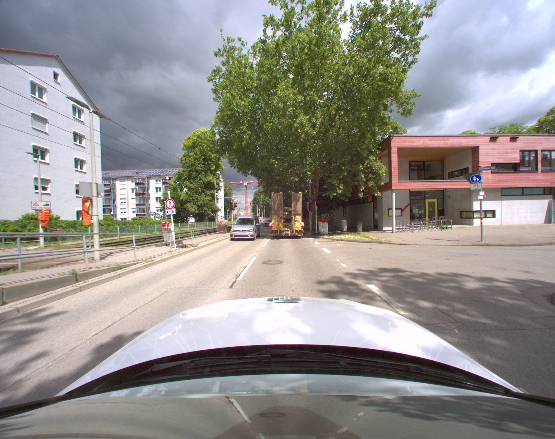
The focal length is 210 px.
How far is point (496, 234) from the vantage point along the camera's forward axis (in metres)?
12.1

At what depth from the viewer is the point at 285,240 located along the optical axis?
46.3ft

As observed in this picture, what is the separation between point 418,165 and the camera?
24233 mm

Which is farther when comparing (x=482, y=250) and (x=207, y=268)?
(x=482, y=250)

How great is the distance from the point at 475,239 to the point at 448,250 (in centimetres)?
384

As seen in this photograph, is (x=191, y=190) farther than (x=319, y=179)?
Yes

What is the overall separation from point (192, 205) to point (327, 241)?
101 feet

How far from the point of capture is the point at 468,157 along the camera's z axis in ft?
60.5

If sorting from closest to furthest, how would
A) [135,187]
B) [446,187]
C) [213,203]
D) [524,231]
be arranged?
1. [524,231]
2. [446,187]
3. [213,203]
4. [135,187]

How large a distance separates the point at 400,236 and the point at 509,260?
7.30 metres

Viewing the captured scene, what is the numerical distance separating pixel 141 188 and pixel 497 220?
7073 centimetres

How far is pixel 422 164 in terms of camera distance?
23635 millimetres

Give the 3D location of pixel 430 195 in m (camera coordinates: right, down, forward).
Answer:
(16.49, -2.45, 22.93)

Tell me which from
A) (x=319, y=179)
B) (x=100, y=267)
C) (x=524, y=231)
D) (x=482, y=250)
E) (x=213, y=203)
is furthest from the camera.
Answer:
(x=213, y=203)

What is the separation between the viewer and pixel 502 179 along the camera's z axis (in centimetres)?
1757

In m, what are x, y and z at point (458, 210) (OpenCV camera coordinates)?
(16.66, -0.76, 19.59)

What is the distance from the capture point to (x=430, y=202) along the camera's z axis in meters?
22.9

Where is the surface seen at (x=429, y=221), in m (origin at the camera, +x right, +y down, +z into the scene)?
(12.44, 0.25, 17.48)

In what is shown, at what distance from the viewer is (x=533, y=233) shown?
1180cm

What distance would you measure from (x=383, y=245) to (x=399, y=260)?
373 cm

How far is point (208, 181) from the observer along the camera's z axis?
3961 centimetres

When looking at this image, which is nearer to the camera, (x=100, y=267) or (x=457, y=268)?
(x=100, y=267)

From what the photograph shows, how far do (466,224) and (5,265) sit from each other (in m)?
27.8
